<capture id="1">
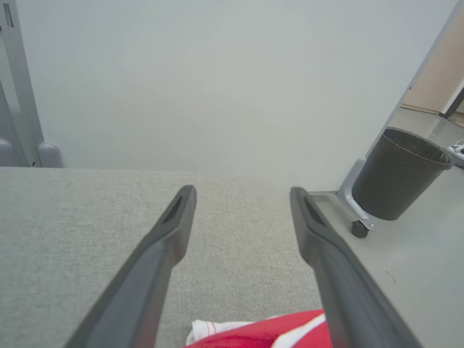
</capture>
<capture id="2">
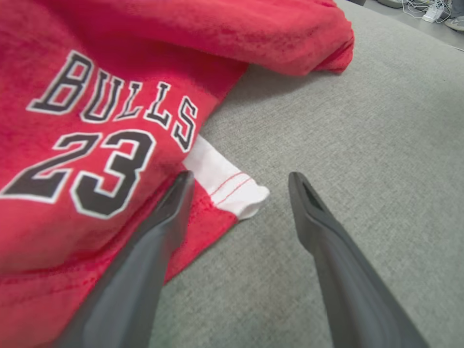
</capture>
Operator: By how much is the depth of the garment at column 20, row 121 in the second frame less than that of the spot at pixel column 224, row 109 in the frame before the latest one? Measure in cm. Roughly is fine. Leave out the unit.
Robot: 51
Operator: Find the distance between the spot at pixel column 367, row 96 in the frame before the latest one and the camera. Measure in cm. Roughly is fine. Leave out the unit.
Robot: 67
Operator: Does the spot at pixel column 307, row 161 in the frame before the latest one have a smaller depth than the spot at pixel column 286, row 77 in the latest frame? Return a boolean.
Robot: false
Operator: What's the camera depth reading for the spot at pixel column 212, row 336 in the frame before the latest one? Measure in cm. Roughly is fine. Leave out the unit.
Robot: 16
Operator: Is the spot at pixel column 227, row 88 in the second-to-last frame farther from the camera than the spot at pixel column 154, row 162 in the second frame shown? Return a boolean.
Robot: true
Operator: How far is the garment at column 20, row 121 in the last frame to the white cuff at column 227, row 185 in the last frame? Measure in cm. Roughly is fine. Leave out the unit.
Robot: 8
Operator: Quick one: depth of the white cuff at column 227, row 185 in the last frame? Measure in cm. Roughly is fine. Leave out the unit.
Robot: 11
